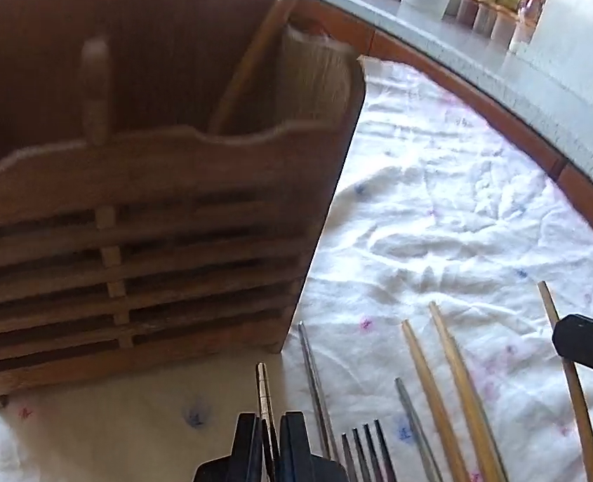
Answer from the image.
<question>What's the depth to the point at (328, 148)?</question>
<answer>13.0 cm</answer>
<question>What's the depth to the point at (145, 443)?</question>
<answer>15.2 cm</answer>
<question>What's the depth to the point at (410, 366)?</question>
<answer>20.9 cm</answer>
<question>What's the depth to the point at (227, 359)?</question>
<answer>19.1 cm</answer>
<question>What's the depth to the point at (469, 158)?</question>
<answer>40.9 cm</answer>
